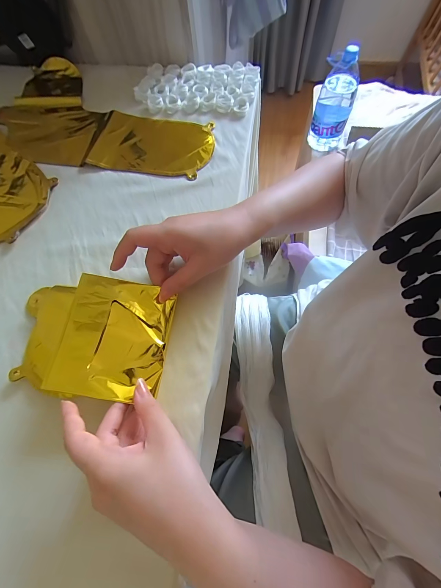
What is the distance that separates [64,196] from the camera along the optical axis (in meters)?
0.389

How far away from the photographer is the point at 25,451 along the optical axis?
0.268 m

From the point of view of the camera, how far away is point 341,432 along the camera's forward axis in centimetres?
34.6

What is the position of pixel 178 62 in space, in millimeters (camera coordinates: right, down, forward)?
(-79, -439, 494)

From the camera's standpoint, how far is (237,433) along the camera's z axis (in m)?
0.874

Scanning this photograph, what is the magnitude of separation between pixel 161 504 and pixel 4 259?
1.150 feet

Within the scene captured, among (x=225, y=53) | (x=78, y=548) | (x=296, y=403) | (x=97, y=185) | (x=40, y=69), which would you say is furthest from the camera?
(x=225, y=53)

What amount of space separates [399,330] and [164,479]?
0.820 ft

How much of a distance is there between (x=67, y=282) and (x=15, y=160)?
0.848 feet

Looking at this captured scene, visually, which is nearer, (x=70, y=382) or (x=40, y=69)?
(x=70, y=382)

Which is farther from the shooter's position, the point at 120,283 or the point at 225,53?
the point at 225,53

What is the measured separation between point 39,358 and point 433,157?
1.435 feet

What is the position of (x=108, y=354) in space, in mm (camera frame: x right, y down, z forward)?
(-115, 62, 267)

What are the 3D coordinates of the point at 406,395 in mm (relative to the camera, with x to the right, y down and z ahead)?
(179, 97, 250)

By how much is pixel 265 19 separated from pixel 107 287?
2.715 feet

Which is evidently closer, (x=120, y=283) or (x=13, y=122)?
(x=120, y=283)

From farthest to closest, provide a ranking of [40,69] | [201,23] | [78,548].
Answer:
[201,23] → [40,69] → [78,548]

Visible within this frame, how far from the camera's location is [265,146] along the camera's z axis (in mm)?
1478

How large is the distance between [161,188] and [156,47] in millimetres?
312

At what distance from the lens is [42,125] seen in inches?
17.80

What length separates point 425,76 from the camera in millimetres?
1186

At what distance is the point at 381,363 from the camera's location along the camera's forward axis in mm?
280

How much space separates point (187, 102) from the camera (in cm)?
44.0
